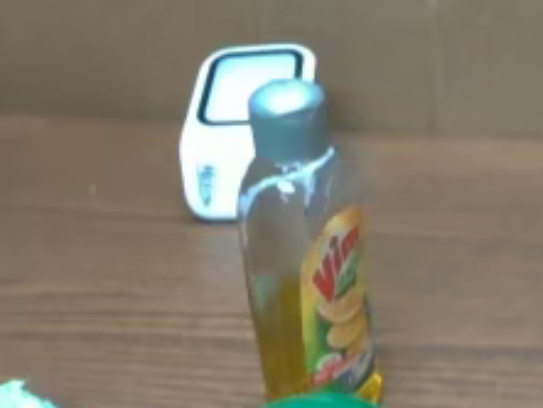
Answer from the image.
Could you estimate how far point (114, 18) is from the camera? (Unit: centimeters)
74.6 centimeters

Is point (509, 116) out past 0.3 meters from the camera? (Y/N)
Y

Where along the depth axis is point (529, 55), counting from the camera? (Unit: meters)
0.596 meters

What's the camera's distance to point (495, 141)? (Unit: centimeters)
62.9 centimeters

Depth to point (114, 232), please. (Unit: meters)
0.581 meters

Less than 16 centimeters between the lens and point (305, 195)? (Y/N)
N

